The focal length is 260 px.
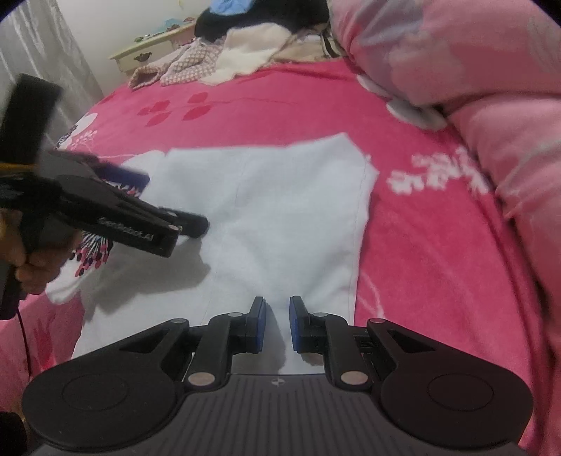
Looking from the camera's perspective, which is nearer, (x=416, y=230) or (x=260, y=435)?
(x=260, y=435)

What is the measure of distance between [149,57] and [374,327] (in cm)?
154.9

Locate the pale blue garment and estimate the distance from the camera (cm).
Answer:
(280, 210), 18.5 cm

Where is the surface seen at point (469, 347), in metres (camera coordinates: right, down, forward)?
(0.124, 0.069, 0.128)

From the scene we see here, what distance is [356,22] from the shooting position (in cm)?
24.9

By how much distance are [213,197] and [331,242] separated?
10.5 centimetres

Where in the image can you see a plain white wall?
(116, 21)

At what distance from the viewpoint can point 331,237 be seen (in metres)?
0.162

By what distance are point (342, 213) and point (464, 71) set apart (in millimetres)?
179

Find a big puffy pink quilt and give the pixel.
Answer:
(473, 70)

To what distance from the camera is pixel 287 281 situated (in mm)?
154

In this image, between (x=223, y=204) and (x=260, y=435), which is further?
(x=223, y=204)

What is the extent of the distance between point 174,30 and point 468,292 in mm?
1429

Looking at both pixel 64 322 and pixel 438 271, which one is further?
pixel 64 322

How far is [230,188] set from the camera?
0.208 m

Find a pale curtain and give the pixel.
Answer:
[38,46]

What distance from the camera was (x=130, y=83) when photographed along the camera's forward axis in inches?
19.81

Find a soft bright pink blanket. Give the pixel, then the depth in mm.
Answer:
[266,105], 337 mm

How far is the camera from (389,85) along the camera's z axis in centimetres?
28.2

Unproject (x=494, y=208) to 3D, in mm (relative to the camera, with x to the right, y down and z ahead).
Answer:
(180, -28, 163)

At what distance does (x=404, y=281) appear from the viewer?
6.43 inches

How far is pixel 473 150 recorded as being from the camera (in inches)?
7.72
